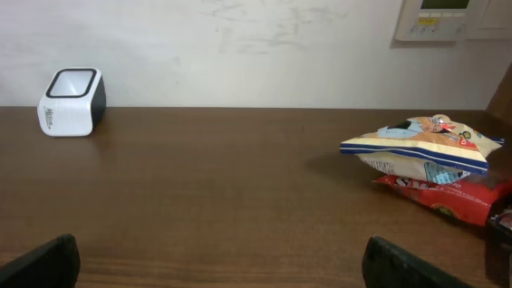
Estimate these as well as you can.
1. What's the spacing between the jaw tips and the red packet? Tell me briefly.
From the end effector fingertips to the red packet it is 34.5 cm.
